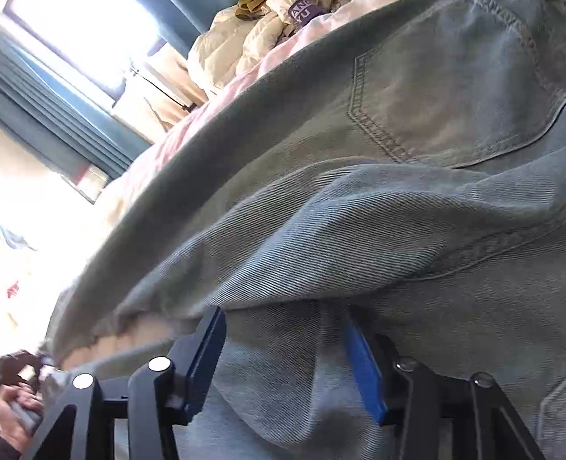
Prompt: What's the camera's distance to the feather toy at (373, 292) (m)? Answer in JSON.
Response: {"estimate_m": null}

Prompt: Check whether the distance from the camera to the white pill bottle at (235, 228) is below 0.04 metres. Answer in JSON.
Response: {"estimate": null}

